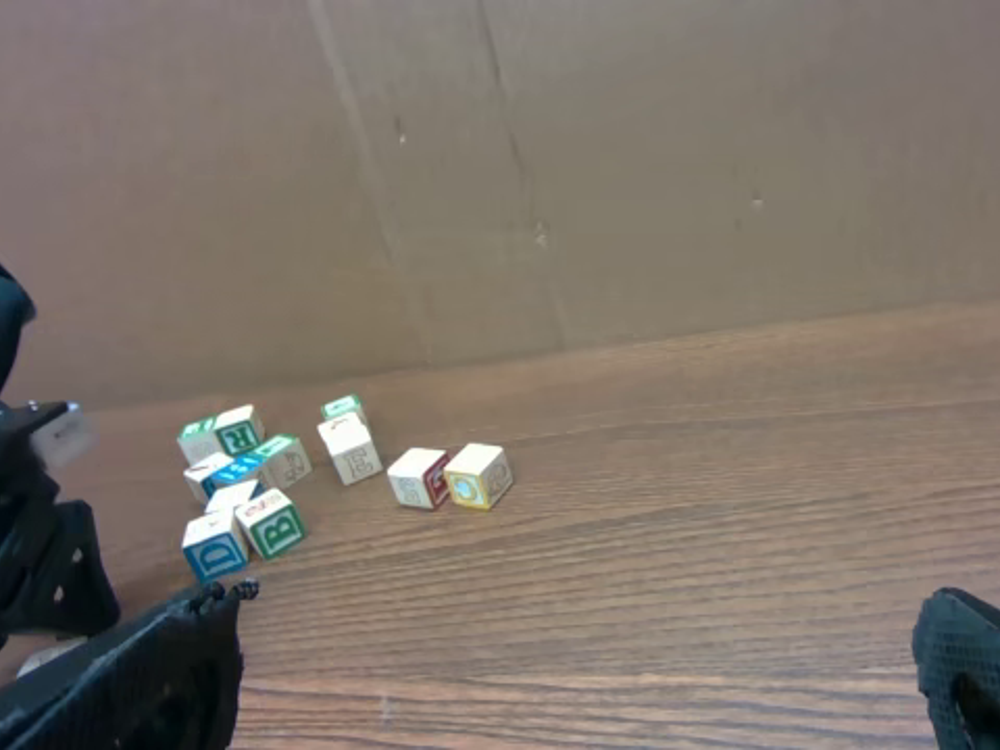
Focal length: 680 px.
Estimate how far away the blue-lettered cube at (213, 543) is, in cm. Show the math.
Physical size ≈ 3.9 cm
Opposite edges: (204, 515), (223, 573)
Apparent size = √((223 - 204)² + (573 - 515)²) = 61 px
Depth = focal length · physical size / apparent size = 680 · 3.9 / 61 = 43.5 cm
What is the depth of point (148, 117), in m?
0.618
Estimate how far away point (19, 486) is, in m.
0.322
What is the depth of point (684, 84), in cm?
53.2
